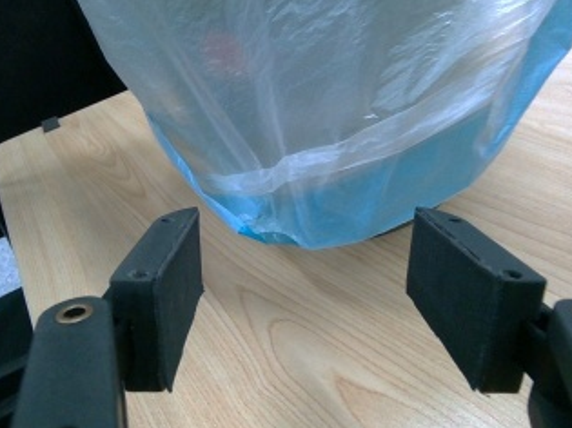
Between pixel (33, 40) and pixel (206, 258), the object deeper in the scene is pixel (33, 40).
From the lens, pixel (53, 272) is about 25.1 cm away.
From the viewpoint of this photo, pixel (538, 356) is 6.8 cm away.
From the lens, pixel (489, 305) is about 7.2 cm away.
